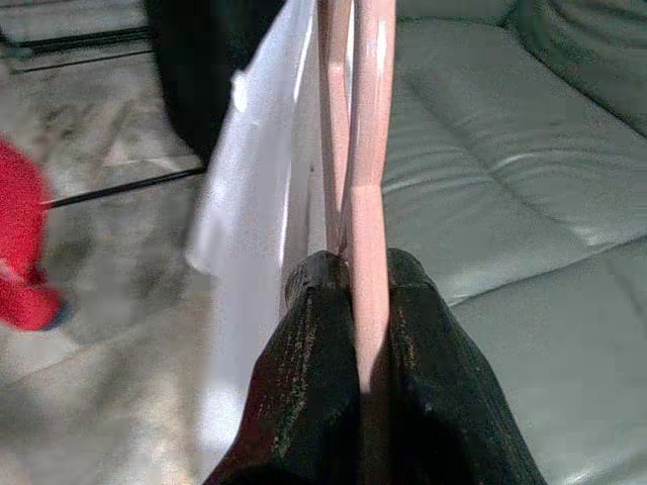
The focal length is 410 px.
does the surface at column 494, row 329 sit further than 24 cm away from the lens Answer: Yes
i need the depth for the surface at column 255, row 407
[centimetres] Answer: 5.6 cm
So how far away from us is the surface at column 107, row 129 in this picture (centimetres)? Answer: 116.9 cm
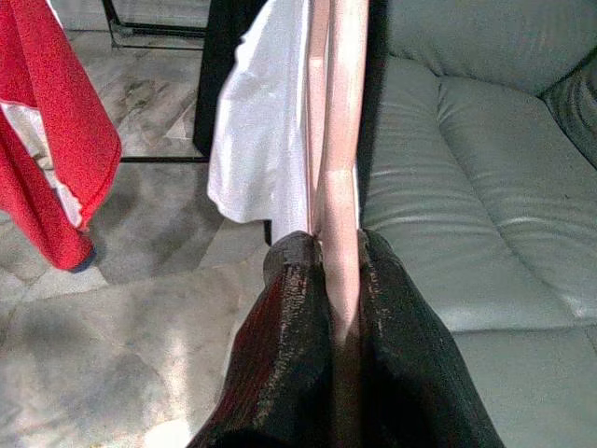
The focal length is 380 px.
does the surface at column 309, row 301 sit further than 2.8 cm away from the lens Answer: Yes
i need the depth for the surface at column 395, row 190
[centimetres] Answer: 56.0 cm
So how far away from us is the surface at column 488, row 283 in this picture (centimetres)? Answer: 49.8 cm
